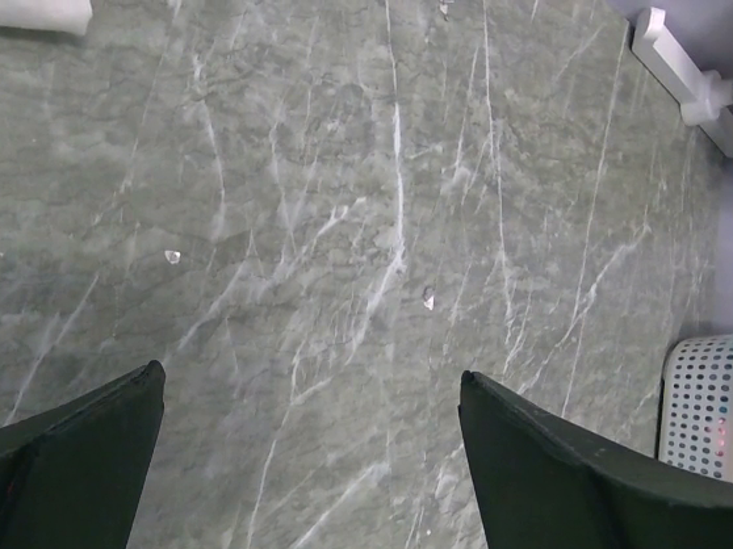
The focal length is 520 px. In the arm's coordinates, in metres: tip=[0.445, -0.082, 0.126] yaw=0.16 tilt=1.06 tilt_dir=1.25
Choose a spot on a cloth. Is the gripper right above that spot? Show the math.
Cloth: at (62, 20)
Going straight down, the gripper lands at: (168, 356)
Gap right in the image: about -0.050 m
Gap up in the image: about 0.126 m
Image right, in the arm's axes = (cos(yaw), sin(yaw)) = (cos(0.16), sin(0.16)) = (0.987, 0.159)
Image up, in the arm's axes = (-sin(yaw), cos(yaw)) = (-0.159, 0.987)
Move = gap right * image right + gap up * image up = -0.050 * (0.987, 0.159) + 0.126 * (-0.159, 0.987) = (-0.069, 0.116) m
Target = tip + move = (0.445, -0.082) + (-0.069, 0.116) = (0.376, 0.034) m
Distance to move = sqrt((-0.069)^2 + 0.116^2) = 0.135 m
Lined up (within 0.02 m)? 0.135 >= 0.02, so no
